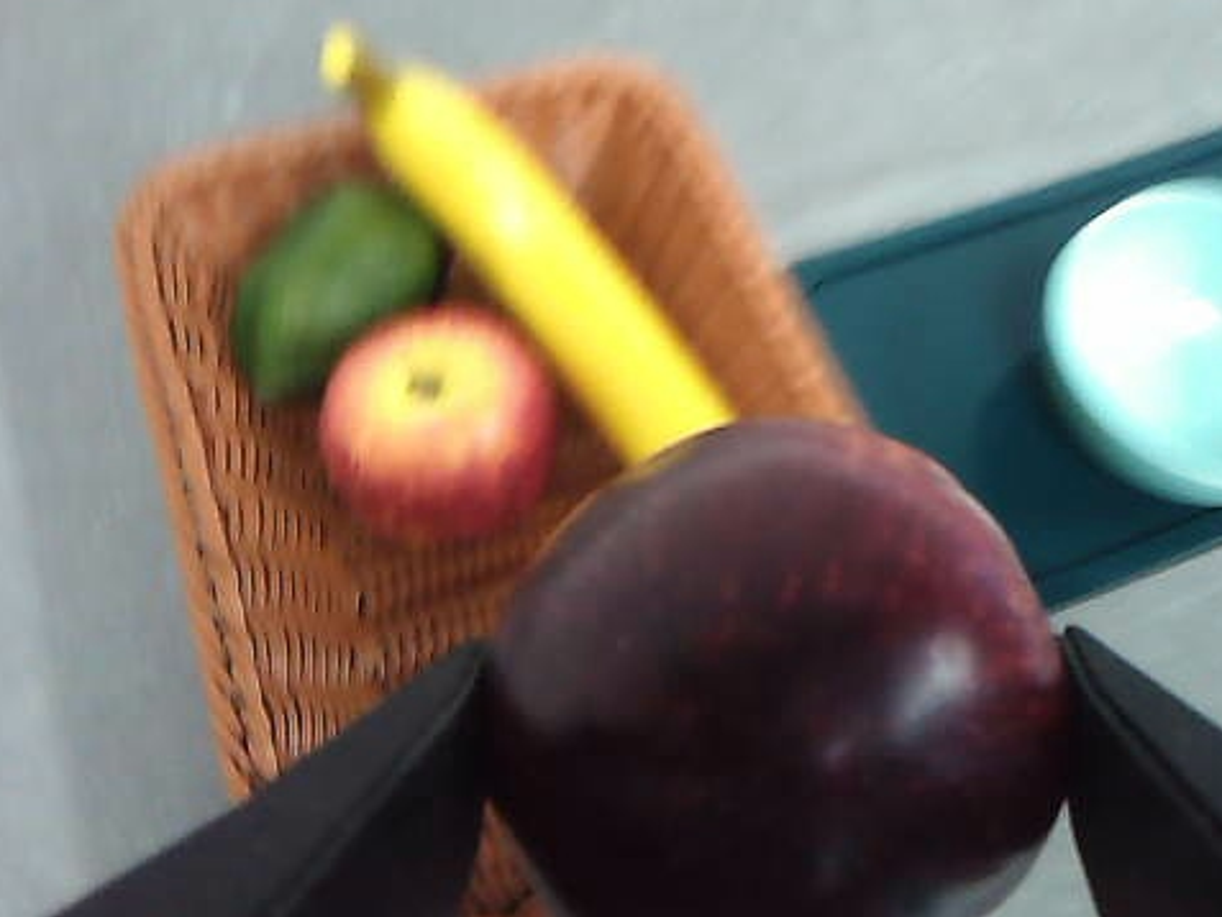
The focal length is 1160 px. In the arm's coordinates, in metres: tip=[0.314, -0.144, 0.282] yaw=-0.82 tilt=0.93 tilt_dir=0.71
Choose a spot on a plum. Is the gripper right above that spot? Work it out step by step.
Plum: at (785, 708)
Going straight down, the gripper lands at: (789, 668)
Gap right in the picture ≈ -0.002 m
Gap up in the picture ≈ -0.012 m
Picture right, in the arm's axes = (cos(yaw), sin(yaw)) = (cos(-0.82), sin(-0.82)) = (0.682, -0.731)
Picture up, in the arm's axes = (-sin(yaw), cos(yaw)) = (0.731, 0.682)
Move = gap right × picture right + gap up × picture up = -0.002 × (0.682, -0.731) + (-0.012) × (0.731, 0.682) = (-0.010, -0.007) m
Goal = tip + move = (0.314, -0.144) + (-0.010, -0.007) = (0.304, -0.151) m
Length of the move = √((-0.010)² + (-0.007)²) = 0.012 m
Lined up (within 0.02 m)? 0.012 < 0.02, so yes
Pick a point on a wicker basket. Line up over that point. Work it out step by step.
Wicker basket: at (201, 544)
Going straight down, the gripper lands at: (789, 668)
Gap right in the picture ≈ -0.153 m
Gap up in the picture ≈ 0.101 m
Picture right, in the arm's axes = (cos(yaw), sin(yaw)) = (cos(-0.82), sin(-0.82)) = (0.682, -0.731)
Picture up, in the arm's axes = (-sin(yaw), cos(yaw)) = (0.731, 0.682)
Move = gap right × picture right + gap up × picture up = -0.153 × (0.682, -0.731) + 0.101 × (0.731, 0.682) = (-0.031, 0.181) m
Goal = tip + move = (0.314, -0.144) + (-0.031, 0.181) = (0.283, 0.037) m
Length of the move = √((-0.031)² + 0.181²) = 0.184 m
Lined up before moving (within 0.02 m)? 0.184 ≥ 0.02, so no
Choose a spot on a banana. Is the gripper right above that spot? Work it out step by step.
Banana: at (544, 262)
Going straight down, the gripper lands at: (789, 668)
Gap right in the picture ≈ -0.068 m
Gap up in the picture ≈ 0.201 m
Picture right, in the arm's axes = (cos(yaw), sin(yaw)) = (cos(-0.82), sin(-0.82)) = (0.682, -0.731)
Picture up, in the arm's axes = (-sin(yaw), cos(yaw)) = (0.731, 0.682)
Move = gap right × picture right + gap up × picture up = -0.068 × (0.682, -0.731) + 0.201 × (0.731, 0.682) = (0.101, 0.187) m
Goal = tip + move = (0.314, -0.144) + (0.101, 0.187) = (0.415, 0.043) m
Length of the move = √(0.101² + 0.187²) = 0.213 m
Lined up (within 0.02 m)? 0.213 ≥ 0.02, so no
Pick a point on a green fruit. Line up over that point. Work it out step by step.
Green fruit: at (334, 275)
Going straight down, the gripper lands at: (789, 668)
Gap right in the picture ≈ -0.131 m
Gap up in the picture ≈ 0.189 m
Picture right, in the arm's axes = (cos(yaw), sin(yaw)) = (cos(-0.82), sin(-0.82)) = (0.682, -0.731)
Picture up, in the arm's axes = (-sin(yaw), cos(yaw)) = (0.731, 0.682)
Move = gap right × picture right + gap up × picture up = -0.131 × (0.682, -0.731) + 0.189 × (0.731, 0.682) = (0.049, 0.225) m
Goal = tip + move = (0.314, -0.144) + (0.049, 0.225) = (0.363, 0.081) m
Length of the move = √(0.049² + 0.225²) = 0.230 m
Lined up before moving (within 0.02 m)? 0.230 ≥ 0.02, so no
